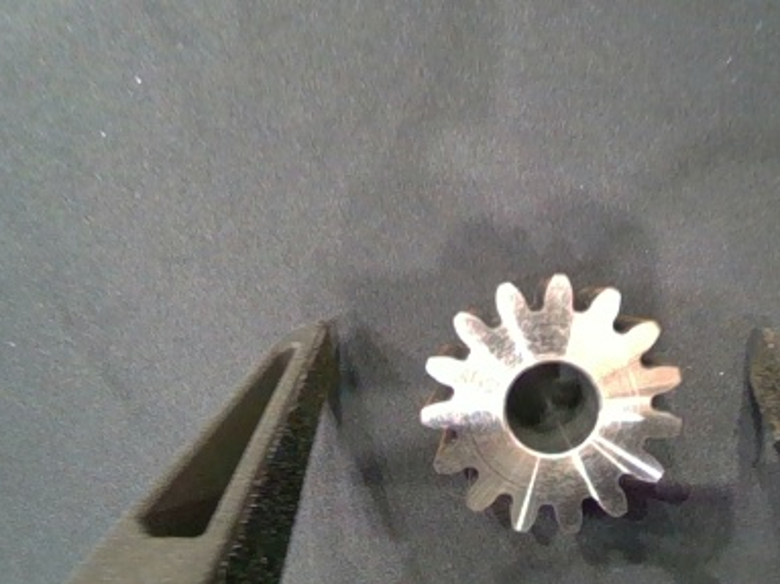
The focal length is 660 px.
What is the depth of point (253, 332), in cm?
13.1
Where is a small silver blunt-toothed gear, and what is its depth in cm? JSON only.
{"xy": [548, 418], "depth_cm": 12.0}
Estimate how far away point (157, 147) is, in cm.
12.6
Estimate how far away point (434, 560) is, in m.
0.14
